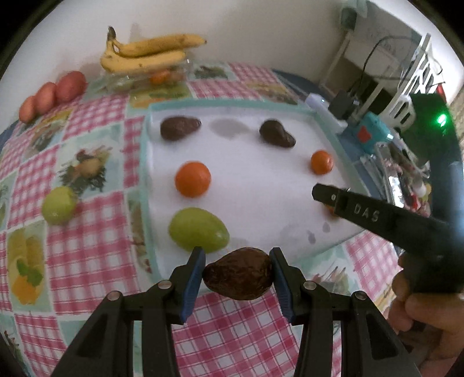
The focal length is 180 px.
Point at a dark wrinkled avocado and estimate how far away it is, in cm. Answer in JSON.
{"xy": [242, 275], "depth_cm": 9.8}
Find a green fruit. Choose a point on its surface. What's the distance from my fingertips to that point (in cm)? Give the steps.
Where the fingertips would meet: at (234, 250), depth ~ 13.1 cm
Green fruit: at (194, 227), depth ~ 13.7 cm
Forward = object depth - fingertip depth = 13.7 - 13.1 = 0.6 cm
Right of the fingertips ~ -3.2 cm
Down from the fingertips ~ -1.6 cm
Total distance = sqrt(forward**2 + right**2 + down**2) = sqrt(0.6**2 + (-3.2)**2 + (-1.6)**2) = 3.6 cm
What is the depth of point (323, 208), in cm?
22.0
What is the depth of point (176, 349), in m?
0.114
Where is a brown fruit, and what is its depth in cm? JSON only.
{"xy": [174, 128], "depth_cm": 18.7}
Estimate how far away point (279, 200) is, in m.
0.207
